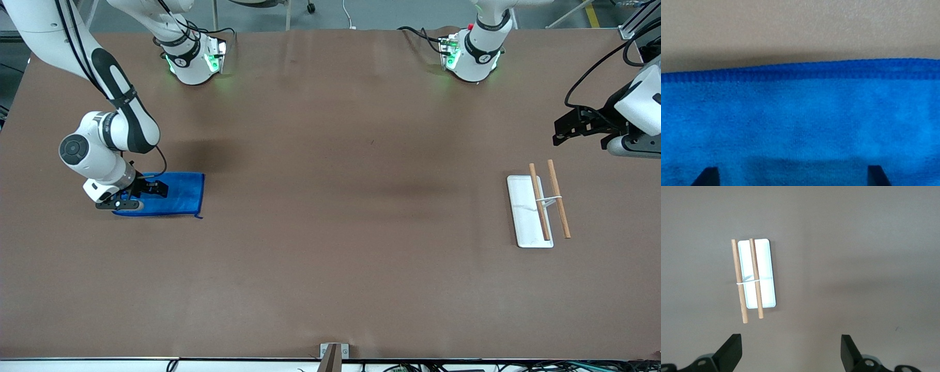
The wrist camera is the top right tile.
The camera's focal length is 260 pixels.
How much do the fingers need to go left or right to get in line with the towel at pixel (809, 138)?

right by 0.010 metres

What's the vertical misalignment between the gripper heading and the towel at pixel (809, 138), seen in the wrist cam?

up by 0.024 metres

